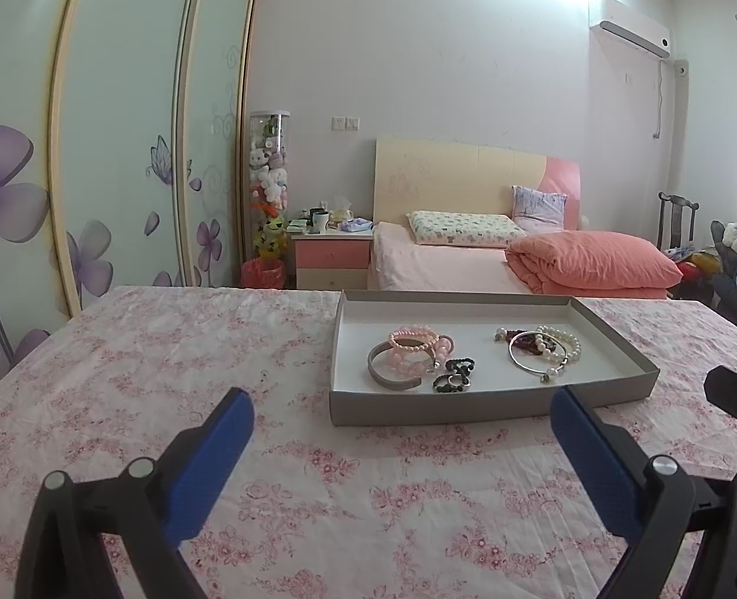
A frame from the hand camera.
- Check whether point (207,94) lies at a greater depth than point (406,226). Answer yes or no.
- No
- Give the depth of point (613,238) relative to the camera.
- ~1.29 m
- What depth would a depth sensor at the camera report for point (496,357)?
- ~0.37 m
- Farther one, point (263,441) or point (700,208)?
- Point (700,208)
- If you stretched a string from point (406,226) straight to point (535,308), how long would it be?
- ~1.83 m
- How far is point (535,308) from where the picture was taken?
- ~0.46 m
- Estimate how far point (613,238) lies from point (207,94) in the physical scene.
- ~2.05 m
